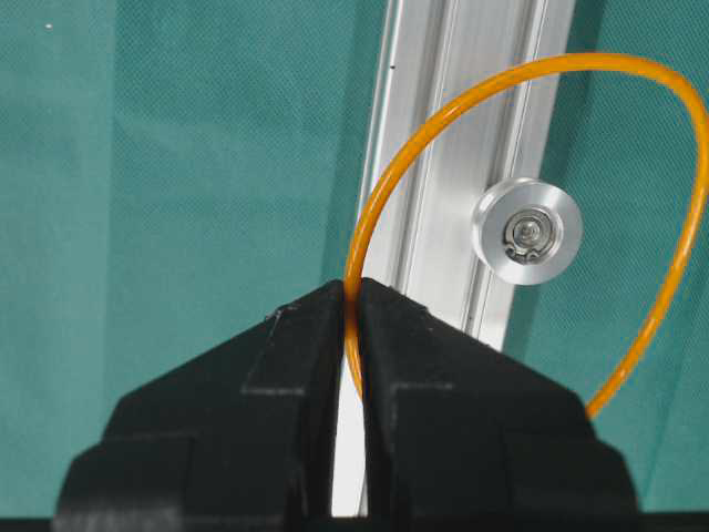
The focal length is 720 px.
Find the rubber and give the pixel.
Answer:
[443, 111]

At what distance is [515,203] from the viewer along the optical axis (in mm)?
208

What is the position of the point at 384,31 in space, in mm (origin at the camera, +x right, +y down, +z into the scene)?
(12, -82, 242)

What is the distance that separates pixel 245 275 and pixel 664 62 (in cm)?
17.6

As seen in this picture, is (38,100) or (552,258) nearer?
(552,258)

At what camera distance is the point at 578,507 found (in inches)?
2.72

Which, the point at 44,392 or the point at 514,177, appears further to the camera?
the point at 44,392

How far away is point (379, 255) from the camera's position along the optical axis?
0.248 metres

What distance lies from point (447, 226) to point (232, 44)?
0.321 feet

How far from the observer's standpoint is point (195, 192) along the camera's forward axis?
0.265m

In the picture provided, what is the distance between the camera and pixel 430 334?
0.364ft

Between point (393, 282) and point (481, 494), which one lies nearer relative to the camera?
point (481, 494)

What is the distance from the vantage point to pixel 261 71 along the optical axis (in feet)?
0.833

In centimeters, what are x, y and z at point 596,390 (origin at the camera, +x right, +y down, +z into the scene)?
(10.6, 4.9, 31.0)

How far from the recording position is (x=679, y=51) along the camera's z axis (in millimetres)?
265

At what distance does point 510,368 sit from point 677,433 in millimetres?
268

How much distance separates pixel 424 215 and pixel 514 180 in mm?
34

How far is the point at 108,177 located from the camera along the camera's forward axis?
260mm
